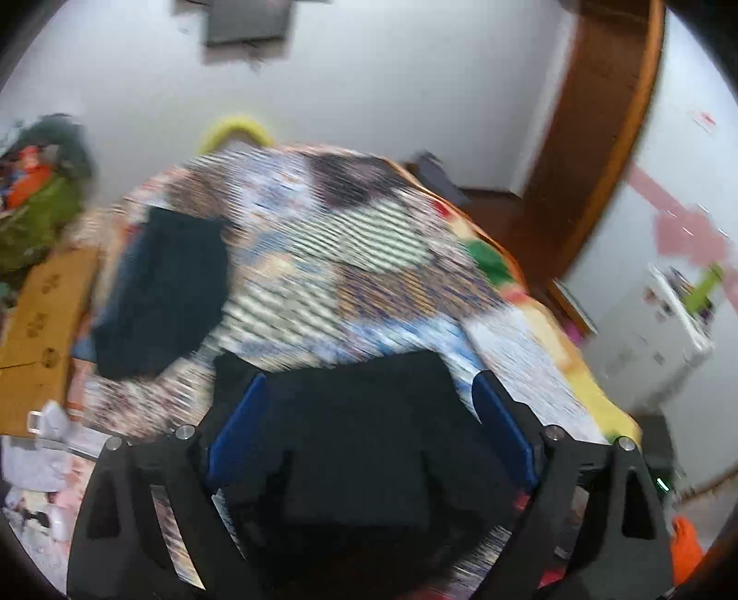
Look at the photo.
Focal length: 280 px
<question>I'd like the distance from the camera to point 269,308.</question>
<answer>35.7 cm</answer>
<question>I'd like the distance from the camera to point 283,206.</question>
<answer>61.2 cm</answer>
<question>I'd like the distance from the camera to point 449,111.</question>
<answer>146.9 cm</answer>
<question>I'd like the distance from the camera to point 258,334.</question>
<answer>32.5 cm</answer>
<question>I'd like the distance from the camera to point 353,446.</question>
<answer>22.6 cm</answer>
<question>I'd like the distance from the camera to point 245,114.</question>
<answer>109.7 cm</answer>
